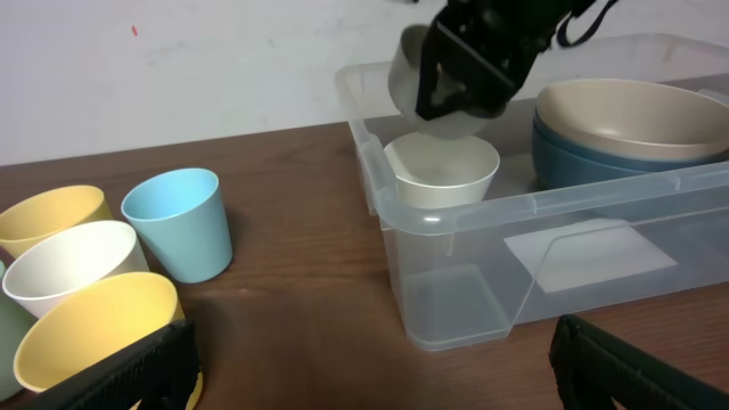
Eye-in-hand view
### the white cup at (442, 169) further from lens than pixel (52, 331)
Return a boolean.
true

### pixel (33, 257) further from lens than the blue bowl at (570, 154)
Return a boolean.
false

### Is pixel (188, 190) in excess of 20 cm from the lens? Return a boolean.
true

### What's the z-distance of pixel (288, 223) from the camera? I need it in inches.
Seen from the camera, pixel (288, 223) lies at a depth of 15.8 in.

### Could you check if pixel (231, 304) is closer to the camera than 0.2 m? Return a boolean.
false

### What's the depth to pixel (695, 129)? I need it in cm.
From where the picture was taken, pixel (695, 129) is about 35.3 cm away.

